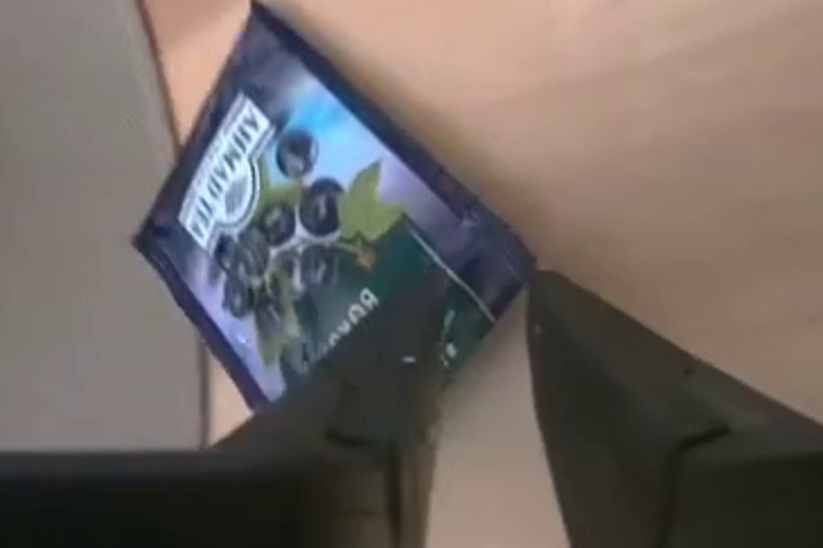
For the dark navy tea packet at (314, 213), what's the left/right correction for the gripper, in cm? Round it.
left by 3 centimeters
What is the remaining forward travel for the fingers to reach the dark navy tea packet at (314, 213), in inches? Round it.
~1 inch
